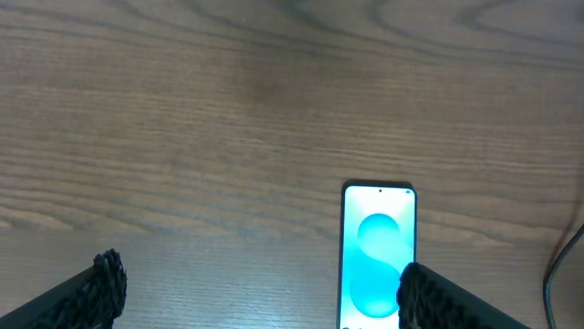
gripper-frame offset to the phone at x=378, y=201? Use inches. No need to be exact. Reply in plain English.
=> The gripper should go 5 inches to the right, 4 inches down and 8 inches forward.
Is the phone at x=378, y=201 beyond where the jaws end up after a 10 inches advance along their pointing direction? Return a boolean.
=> false
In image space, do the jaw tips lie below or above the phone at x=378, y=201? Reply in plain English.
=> The jaw tips appear below the phone at x=378, y=201 in the photo.
